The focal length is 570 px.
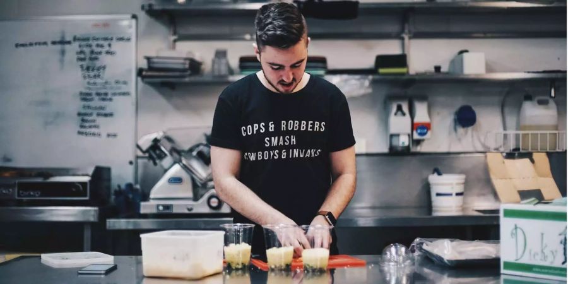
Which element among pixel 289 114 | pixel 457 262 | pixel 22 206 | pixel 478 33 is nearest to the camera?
pixel 457 262

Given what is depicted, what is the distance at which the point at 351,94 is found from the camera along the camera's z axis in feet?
12.0

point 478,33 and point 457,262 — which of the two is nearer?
point 457,262

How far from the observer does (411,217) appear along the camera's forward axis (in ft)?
9.99

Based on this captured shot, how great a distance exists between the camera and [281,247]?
1.42m

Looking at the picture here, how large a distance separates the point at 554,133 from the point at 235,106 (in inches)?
97.6

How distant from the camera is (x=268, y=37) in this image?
65.9 inches

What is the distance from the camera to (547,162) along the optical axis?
348 centimetres

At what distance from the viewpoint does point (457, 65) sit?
3.54 m

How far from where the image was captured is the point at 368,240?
11.8 feet

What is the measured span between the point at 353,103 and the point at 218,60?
90cm

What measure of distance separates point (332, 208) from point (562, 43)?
103 inches

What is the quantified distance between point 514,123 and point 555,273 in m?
2.51

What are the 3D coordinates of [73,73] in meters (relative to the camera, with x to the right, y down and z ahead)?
(-1.38, -0.45, 3.73)

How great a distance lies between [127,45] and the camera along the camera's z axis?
372cm

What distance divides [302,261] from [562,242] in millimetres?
623

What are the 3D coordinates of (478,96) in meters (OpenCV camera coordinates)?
(1.26, -0.29, 3.68)

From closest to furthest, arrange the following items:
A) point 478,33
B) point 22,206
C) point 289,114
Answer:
point 289,114 → point 22,206 → point 478,33

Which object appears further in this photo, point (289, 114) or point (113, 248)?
point (113, 248)

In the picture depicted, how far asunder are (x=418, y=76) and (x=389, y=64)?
18cm

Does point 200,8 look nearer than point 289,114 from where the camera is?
No

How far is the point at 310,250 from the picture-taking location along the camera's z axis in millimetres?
1403

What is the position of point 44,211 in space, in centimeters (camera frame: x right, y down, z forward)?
(-130, 38, 310)
